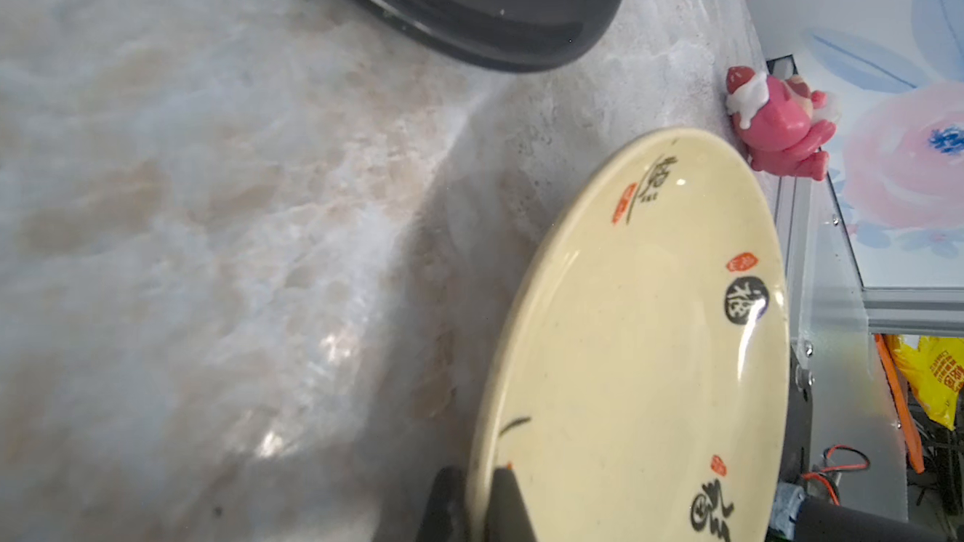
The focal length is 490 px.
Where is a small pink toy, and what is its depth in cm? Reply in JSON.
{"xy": [781, 116], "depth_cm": 23.1}
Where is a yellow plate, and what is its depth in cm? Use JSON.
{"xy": [632, 415], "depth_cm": 14.9}
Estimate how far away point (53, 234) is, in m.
0.06
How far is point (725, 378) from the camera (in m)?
0.18
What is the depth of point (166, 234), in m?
0.07
